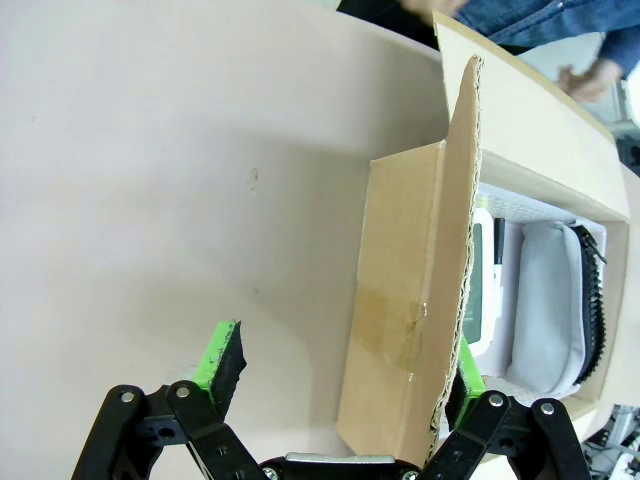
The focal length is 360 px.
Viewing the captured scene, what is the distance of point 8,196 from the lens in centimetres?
20.5

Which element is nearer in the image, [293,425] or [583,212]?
[293,425]

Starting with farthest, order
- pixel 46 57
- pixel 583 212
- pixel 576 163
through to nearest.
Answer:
pixel 583 212 > pixel 576 163 > pixel 46 57

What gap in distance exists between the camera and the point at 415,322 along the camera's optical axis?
0.757ft

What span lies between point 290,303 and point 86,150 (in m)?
0.21

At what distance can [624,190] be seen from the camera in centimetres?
34.8

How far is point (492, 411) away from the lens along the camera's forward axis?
0.289 ft

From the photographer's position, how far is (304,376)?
30.5 cm

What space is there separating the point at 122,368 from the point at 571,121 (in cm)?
47.4

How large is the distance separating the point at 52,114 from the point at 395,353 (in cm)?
32.1

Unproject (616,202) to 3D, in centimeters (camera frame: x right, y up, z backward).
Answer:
(35.3, 5.1, -32.9)

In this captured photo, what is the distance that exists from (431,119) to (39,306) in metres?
0.40

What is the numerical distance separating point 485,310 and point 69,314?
1.137 ft

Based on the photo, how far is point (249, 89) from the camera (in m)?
0.27

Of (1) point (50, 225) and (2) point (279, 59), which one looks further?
(2) point (279, 59)

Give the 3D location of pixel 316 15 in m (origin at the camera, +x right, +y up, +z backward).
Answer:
(-0.005, 0.214, -0.291)

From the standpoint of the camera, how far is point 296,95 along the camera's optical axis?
289 mm

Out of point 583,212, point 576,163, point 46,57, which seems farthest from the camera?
point 583,212

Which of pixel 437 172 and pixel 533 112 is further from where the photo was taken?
pixel 533 112

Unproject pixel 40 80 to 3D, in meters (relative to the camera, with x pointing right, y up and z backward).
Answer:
(-0.226, 0.133, -0.207)

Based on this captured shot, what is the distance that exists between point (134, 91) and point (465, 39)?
0.26 metres

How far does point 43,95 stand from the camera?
0.21m

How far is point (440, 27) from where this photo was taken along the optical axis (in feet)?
0.76
